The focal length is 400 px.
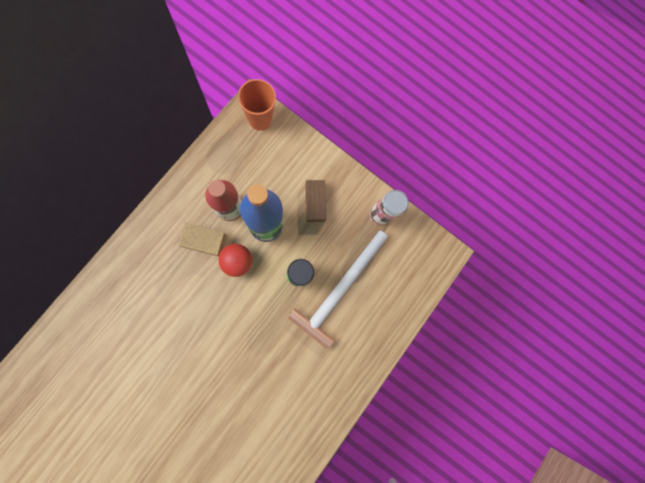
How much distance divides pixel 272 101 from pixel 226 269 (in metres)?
0.37

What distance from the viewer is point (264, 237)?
2.650 feet

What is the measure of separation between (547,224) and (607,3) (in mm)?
1084

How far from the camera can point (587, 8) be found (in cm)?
178.8

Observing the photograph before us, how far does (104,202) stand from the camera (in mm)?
1245

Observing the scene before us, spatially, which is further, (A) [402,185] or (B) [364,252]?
(A) [402,185]

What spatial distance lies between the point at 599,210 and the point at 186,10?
1.89 meters

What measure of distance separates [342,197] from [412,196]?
29.59 inches

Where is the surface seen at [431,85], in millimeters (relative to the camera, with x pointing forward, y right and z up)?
(1669, 458, 654)

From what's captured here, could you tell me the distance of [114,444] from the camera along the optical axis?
81.5 centimetres

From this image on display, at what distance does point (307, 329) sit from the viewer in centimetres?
85.6

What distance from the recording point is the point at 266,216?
0.68 m

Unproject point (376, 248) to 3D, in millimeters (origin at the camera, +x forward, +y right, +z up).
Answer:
(893, 120, -15)

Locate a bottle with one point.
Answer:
[223,200]

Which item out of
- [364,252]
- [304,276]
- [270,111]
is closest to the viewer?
[304,276]

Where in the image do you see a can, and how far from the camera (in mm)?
(389, 208), 793 mm

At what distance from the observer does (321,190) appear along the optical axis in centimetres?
88.8

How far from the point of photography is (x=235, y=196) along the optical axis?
772mm

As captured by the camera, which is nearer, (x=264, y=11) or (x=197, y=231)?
(x=197, y=231)
